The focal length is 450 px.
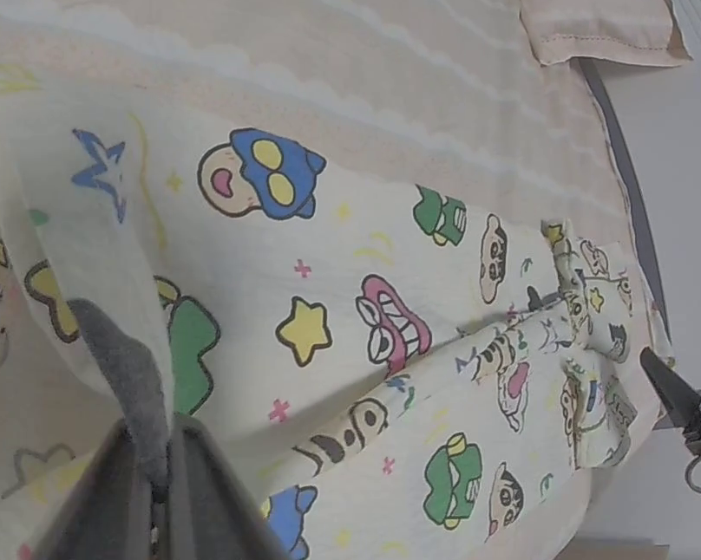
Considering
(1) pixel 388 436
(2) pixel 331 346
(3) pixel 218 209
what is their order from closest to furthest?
(3) pixel 218 209 < (2) pixel 331 346 < (1) pixel 388 436

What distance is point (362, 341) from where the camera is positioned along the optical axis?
0.177 metres

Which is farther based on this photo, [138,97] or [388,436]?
[388,436]

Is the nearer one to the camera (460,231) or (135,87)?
(135,87)

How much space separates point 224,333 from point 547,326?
0.741ft

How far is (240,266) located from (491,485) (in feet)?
0.666

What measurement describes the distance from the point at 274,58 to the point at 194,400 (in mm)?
152

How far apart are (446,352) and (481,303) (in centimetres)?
8.1

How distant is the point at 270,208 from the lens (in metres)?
0.165

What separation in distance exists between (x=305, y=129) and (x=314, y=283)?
7.3 centimetres

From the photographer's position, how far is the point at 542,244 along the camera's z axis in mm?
365

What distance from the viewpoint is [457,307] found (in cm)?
25.6

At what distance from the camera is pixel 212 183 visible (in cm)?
14.7

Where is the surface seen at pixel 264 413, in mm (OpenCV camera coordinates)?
(-26, 44, 148)

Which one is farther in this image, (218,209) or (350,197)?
(350,197)

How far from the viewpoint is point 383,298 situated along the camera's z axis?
0.670 feet

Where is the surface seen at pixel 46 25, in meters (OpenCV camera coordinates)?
(-0.096, -0.085, 0.109)

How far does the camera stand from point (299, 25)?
0.211 metres

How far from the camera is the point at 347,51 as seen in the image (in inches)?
9.37

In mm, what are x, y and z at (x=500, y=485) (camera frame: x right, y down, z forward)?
(92, 117, 269)

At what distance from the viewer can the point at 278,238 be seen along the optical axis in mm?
166

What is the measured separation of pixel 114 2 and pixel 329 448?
0.573 ft

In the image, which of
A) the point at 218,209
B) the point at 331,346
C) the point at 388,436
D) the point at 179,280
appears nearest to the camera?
the point at 179,280
